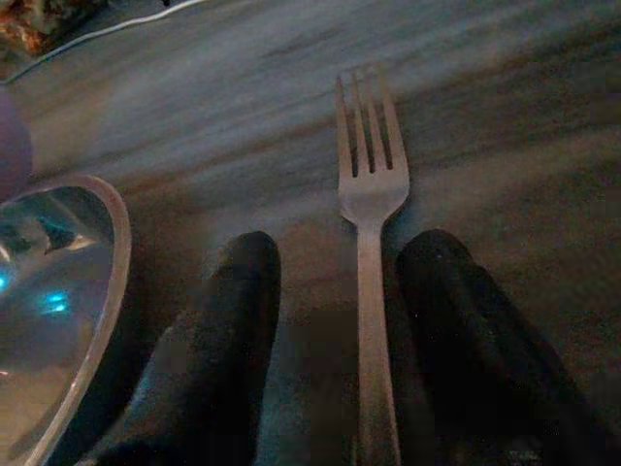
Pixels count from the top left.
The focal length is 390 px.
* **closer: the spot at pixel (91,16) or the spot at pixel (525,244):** The spot at pixel (525,244).
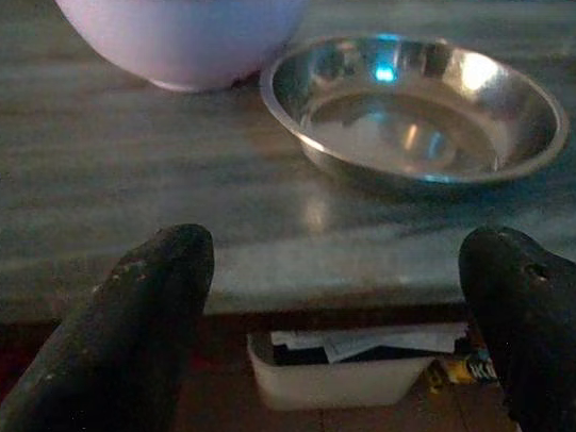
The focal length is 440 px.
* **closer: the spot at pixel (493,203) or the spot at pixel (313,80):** The spot at pixel (493,203).
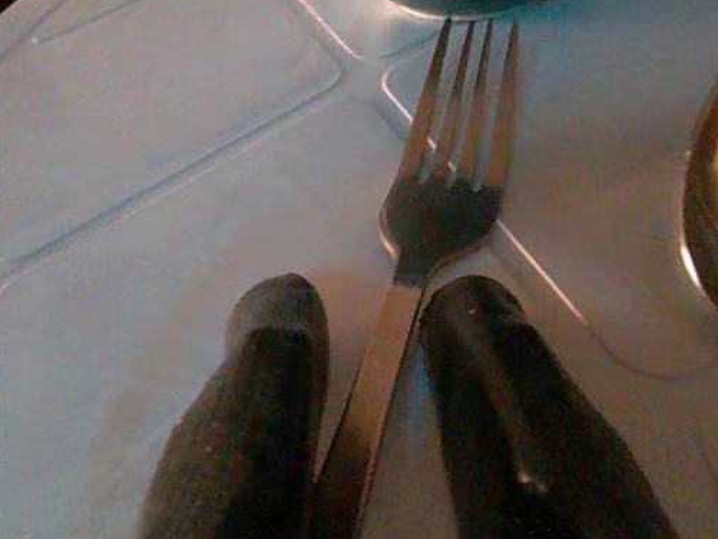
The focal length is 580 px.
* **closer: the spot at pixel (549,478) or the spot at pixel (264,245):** The spot at pixel (549,478).
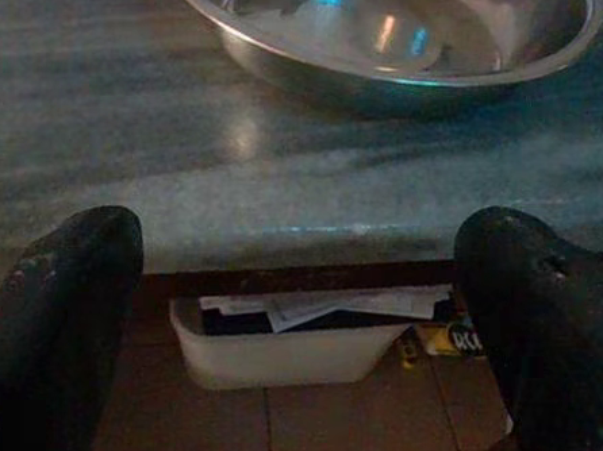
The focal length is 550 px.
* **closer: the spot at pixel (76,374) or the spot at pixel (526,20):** The spot at pixel (76,374).
